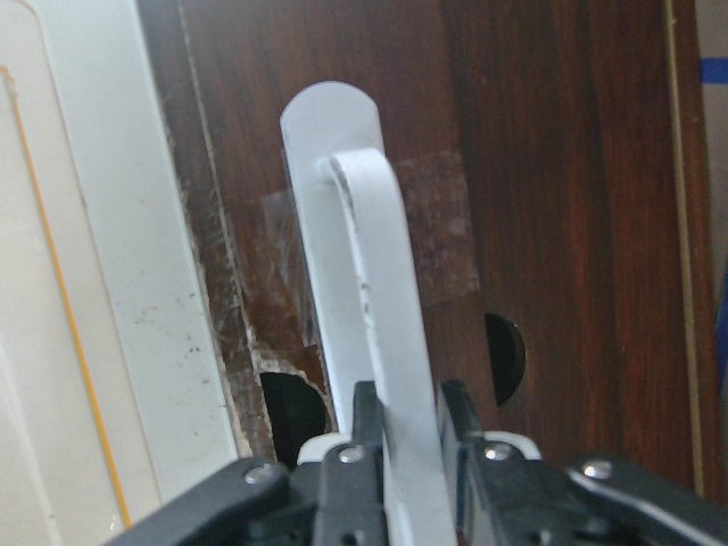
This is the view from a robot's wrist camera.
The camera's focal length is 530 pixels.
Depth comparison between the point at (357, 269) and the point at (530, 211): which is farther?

The point at (530, 211) is the more distant one.

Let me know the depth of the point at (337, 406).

The point at (337, 406) sits about 7 in away.

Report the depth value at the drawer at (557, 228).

The depth is 8 in.

